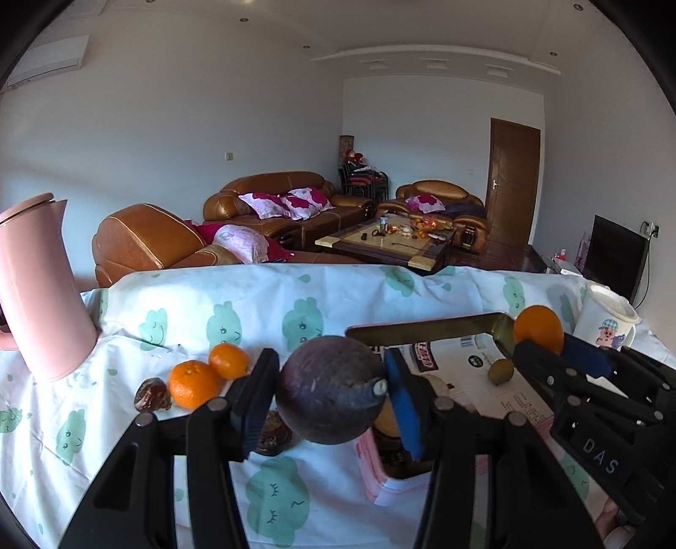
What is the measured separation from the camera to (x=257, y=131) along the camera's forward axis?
8.560ft

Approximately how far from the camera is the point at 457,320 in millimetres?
254

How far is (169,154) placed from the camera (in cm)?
180.7

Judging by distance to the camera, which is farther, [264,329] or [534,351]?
[264,329]

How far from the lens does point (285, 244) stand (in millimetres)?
2133

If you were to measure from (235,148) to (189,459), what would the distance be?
3061 millimetres

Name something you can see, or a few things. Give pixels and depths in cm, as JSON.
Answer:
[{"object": "dark purple round fruit", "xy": [329, 388], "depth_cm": 9.1}, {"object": "small yellowish fruit", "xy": [500, 372], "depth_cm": 20.7}]

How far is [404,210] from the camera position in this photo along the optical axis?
3.266 meters

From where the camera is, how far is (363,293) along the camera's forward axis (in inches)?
11.12

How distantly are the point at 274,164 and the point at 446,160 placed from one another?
106.42 inches

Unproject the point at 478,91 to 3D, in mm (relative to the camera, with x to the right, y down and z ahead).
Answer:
(2395, -3200, 2752)

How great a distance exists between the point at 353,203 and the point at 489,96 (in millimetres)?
3065

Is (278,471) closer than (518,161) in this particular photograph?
Yes

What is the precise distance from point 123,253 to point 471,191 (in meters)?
4.413

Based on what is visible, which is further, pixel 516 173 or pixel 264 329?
pixel 516 173

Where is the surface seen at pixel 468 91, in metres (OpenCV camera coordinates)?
(2.251, -3.223, 2.822)

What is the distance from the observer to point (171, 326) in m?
0.265

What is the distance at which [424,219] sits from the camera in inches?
90.03
